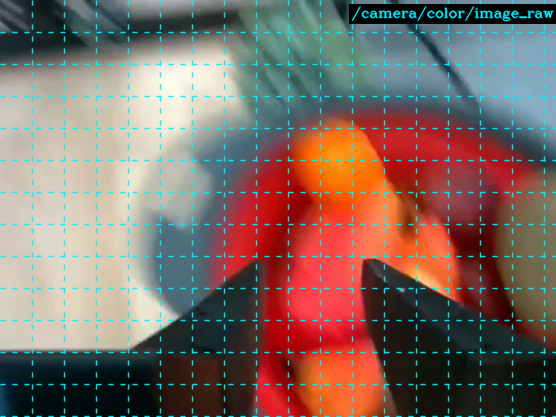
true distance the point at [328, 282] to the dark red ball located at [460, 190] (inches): 3.1
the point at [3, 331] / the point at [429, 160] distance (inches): 14.8
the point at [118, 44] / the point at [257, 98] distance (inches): 12.0
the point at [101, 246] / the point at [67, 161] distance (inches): 4.9
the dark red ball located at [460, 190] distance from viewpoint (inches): 7.2
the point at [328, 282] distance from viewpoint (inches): 6.7
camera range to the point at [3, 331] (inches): 12.9
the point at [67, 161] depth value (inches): 16.9
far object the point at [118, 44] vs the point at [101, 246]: point at [118, 44]
